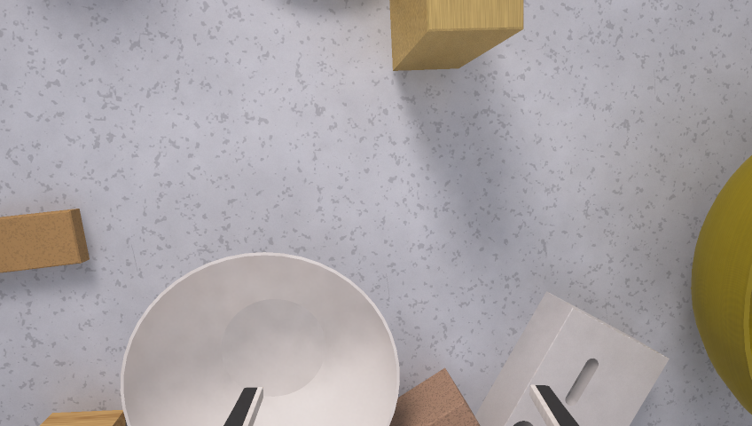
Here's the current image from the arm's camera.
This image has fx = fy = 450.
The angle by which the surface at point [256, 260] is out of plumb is 29°.
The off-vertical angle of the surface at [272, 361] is 90°.
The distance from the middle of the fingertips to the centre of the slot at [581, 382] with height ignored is 17.4 centimetres.
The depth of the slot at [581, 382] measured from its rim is 1.0 centimetres.
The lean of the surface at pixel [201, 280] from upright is 35°.
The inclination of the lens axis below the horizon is 80°.
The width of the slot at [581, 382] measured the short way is 1.0 centimetres.
